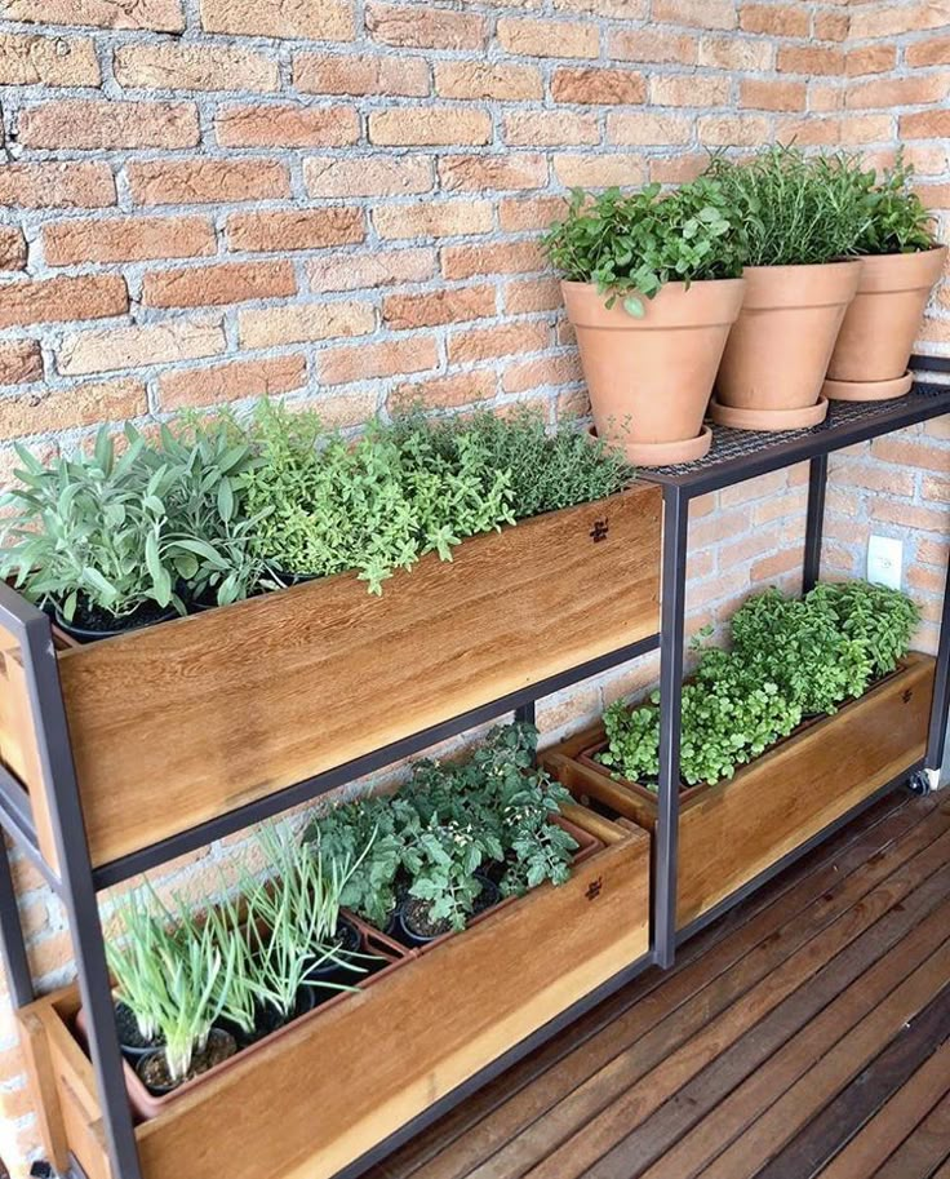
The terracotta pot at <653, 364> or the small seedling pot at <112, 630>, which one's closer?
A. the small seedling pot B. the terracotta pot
A
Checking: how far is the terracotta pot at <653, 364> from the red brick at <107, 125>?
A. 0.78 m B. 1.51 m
A
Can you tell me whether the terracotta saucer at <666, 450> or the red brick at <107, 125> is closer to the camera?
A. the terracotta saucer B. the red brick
B
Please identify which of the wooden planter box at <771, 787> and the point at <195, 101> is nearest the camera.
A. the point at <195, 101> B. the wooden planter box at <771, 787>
A
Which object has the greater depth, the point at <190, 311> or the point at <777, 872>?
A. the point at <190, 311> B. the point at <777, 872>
B
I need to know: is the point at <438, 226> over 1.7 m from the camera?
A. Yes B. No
A
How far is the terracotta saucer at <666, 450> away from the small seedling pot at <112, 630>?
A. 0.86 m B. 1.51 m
A
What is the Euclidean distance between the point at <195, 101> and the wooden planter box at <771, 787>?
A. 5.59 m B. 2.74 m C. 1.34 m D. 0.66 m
C
